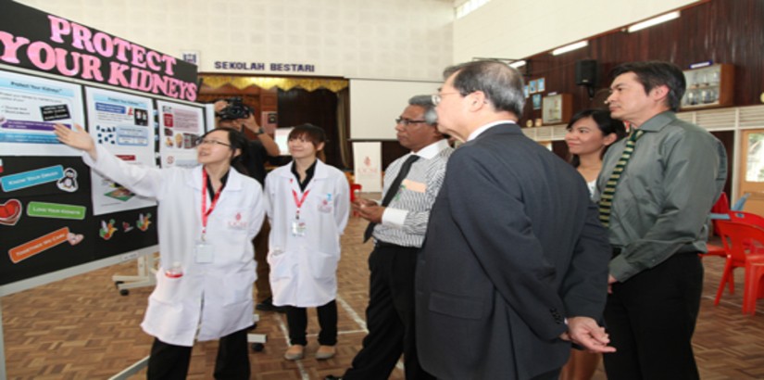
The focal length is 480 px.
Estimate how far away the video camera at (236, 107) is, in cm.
379.1
